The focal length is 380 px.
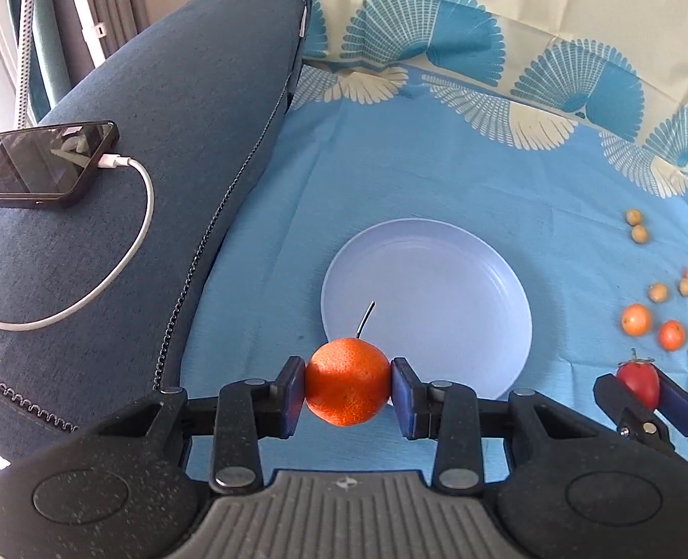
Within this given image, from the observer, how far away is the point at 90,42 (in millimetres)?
481

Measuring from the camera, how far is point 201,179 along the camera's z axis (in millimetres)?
308

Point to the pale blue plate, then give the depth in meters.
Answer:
(494, 270), 0.361 meters

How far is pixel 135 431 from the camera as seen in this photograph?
0.253 ft

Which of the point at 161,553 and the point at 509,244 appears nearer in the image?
the point at 161,553

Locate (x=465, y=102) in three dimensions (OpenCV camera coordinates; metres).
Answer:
(0.186, -0.271, 0.519)

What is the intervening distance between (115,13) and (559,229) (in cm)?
95.3

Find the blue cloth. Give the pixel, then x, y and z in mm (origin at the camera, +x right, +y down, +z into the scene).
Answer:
[463,178], at (149, -125, 447)

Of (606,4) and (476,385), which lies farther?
(606,4)

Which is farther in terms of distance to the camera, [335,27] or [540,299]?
[335,27]

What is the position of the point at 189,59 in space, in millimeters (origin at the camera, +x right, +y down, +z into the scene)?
(-154, -217, 308)

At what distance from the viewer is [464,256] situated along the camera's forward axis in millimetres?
372

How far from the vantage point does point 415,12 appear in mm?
460

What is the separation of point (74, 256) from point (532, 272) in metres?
0.423

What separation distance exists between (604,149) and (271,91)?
0.533 m

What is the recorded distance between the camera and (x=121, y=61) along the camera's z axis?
11.27 inches

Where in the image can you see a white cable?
[128,257]

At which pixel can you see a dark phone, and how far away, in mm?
[36, 172], 191 mm

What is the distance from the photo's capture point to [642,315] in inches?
12.88

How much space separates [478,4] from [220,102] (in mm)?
410

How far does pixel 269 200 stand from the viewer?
1.278 ft
